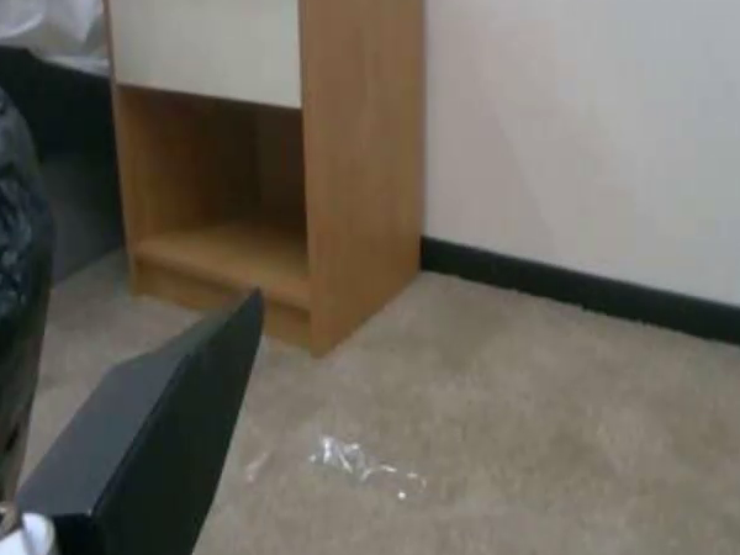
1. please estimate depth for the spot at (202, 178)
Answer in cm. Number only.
117.8
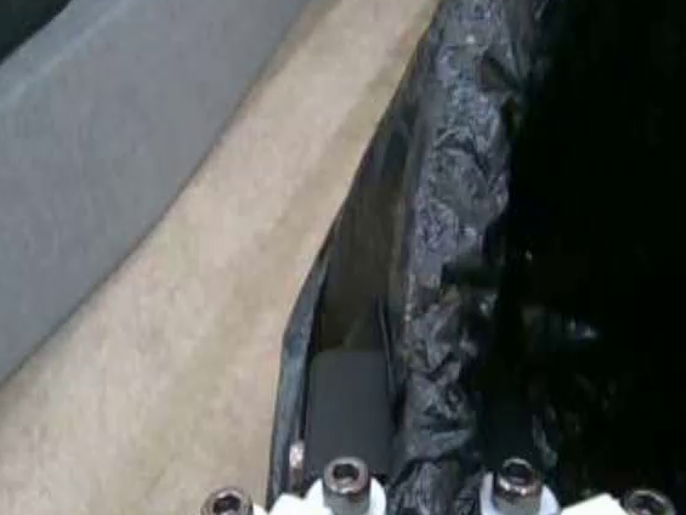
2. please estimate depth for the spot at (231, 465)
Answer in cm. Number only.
48.0
